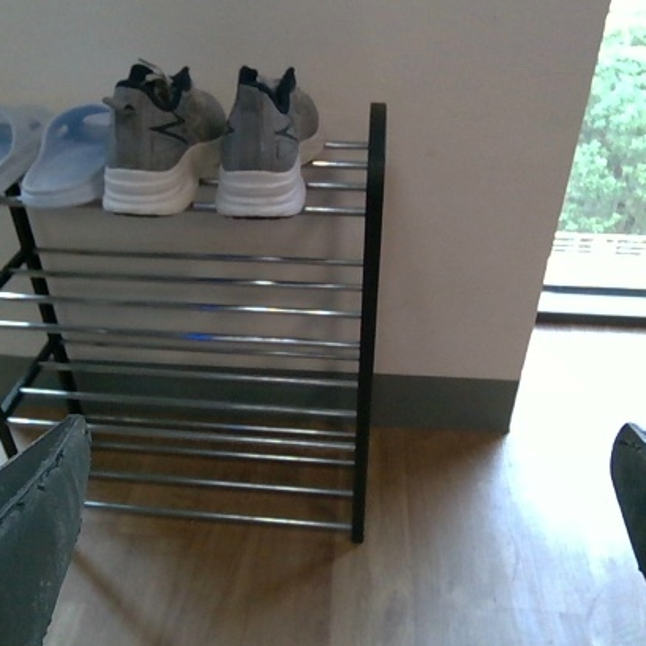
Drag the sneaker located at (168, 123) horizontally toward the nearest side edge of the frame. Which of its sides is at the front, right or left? Left.
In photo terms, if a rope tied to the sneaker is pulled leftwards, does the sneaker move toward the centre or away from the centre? Away from the centre.
